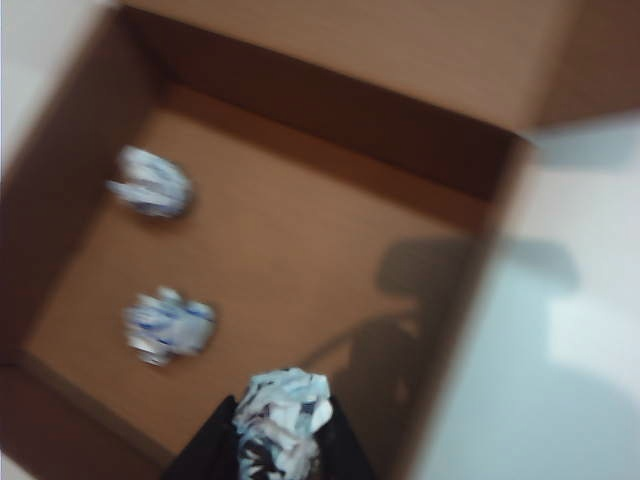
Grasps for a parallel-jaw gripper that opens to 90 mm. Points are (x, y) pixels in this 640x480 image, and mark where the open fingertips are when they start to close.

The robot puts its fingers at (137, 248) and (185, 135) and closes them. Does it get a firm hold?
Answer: Yes

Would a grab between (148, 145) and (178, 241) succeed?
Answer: No

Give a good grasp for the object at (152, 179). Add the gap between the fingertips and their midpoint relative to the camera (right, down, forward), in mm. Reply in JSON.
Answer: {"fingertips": [[134, 232], [192, 153]], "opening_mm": 52, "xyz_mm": [-88, -25, 247]}

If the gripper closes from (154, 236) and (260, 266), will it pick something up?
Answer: No

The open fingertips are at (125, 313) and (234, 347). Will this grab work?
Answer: Yes

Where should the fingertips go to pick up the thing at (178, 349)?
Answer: [[165, 389], [191, 273]]

